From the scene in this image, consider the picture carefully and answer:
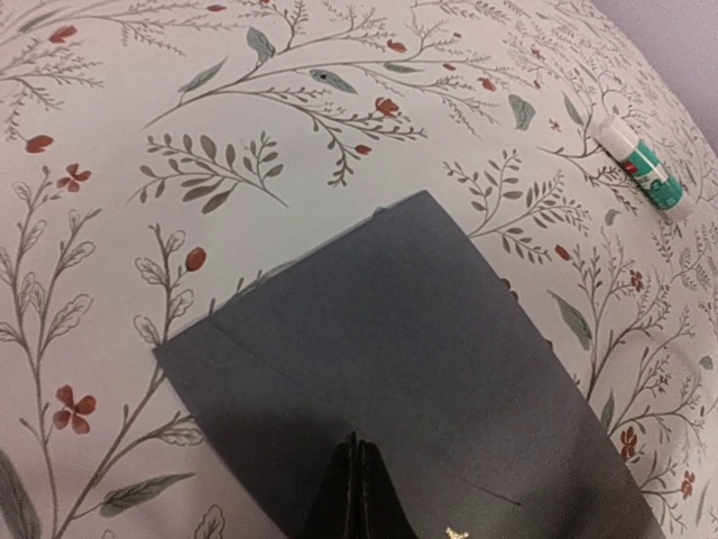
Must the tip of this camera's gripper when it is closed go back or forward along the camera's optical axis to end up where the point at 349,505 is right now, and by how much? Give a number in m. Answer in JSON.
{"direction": "back", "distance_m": 0.025}

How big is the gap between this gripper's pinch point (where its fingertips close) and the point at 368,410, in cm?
1.5

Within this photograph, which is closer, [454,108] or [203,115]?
[203,115]

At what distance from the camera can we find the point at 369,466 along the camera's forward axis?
0.256 feet

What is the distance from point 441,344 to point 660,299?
0.157 meters

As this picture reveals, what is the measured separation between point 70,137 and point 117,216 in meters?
0.043

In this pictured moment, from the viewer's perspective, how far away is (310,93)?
0.485ft

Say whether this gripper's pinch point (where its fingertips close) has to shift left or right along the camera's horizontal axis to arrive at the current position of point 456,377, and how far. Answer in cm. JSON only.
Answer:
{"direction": "right", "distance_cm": 3.2}

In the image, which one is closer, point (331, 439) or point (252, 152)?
point (331, 439)

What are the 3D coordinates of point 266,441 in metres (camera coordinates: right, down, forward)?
(-0.024, 0.048, 0.094)

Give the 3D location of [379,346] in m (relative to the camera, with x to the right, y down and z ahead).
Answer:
(0.007, 0.025, 0.114)

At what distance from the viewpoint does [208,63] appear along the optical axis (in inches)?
5.50

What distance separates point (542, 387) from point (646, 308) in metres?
0.100

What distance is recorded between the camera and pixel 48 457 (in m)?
0.072

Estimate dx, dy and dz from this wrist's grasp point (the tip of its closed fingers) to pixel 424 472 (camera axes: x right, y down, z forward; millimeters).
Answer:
(20, 10, 8)

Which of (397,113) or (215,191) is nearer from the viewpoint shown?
(215,191)

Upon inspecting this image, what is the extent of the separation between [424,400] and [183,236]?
0.089 meters

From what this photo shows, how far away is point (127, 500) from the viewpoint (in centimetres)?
7.6

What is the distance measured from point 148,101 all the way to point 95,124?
0.022 metres

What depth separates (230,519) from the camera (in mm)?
82

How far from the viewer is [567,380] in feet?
0.424

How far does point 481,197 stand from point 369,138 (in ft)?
0.172

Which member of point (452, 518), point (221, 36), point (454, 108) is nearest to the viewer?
point (452, 518)

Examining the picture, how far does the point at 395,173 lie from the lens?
14.3 cm

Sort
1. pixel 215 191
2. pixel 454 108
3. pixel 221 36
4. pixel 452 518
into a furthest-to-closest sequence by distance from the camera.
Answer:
pixel 454 108, pixel 221 36, pixel 215 191, pixel 452 518

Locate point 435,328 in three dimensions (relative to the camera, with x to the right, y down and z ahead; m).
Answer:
(0.026, 0.021, 0.122)

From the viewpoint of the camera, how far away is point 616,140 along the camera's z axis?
199 mm
